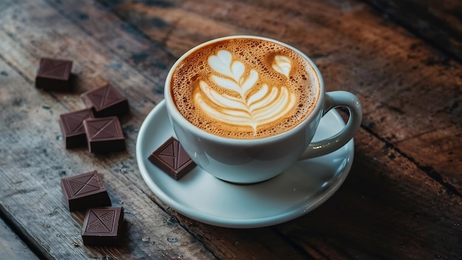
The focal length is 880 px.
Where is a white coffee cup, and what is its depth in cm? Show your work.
Position in the image: (266, 148)
Endpoints: (181, 143), (359, 125)
Apparent size = √((359 − 181)² + (143 − 125)²) = 179 px
True size ≈ 11.6 cm
Distance from the camera = focal length × true size ÷ apparent size = 880 × 11.6 ÷ 179 = 57.0 cm
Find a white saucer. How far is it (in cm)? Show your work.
Position in the image: (244, 197)
Endpoints: (142, 176), (339, 185)
Apparent size = √((339 − 142)² + (185 − 176)²) = 197 px
True size ≈ 13.3 cm
Distance from the camera = focal length × true size ÷ apparent size = 880 × 13.3 ÷ 197 = 59.4 cm
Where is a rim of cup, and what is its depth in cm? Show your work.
Position in the image: (236, 140)
Endpoints: (165, 100), (323, 97)
Apparent size = √((323 − 165)² + (100 − 97)²) = 158 px
True size ≈ 10.1 cm
Distance from the camera = focal length × true size ÷ apparent size = 880 × 10.1 ÷ 158 = 56.3 cm
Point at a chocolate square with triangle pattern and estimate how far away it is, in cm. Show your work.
Position in the image: (85, 191)
Endpoints: (61, 187), (108, 196)
Apparent size = √((108 − 61)² + (196 − 187)²) = 48 px
True size ≈ 3.3 cm
Distance from the camera = focal length × true size ÷ apparent size = 880 × 3.3 ÷ 48 = 60.5 cm
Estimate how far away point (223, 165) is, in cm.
57.3
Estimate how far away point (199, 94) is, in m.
0.59
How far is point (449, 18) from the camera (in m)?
0.75
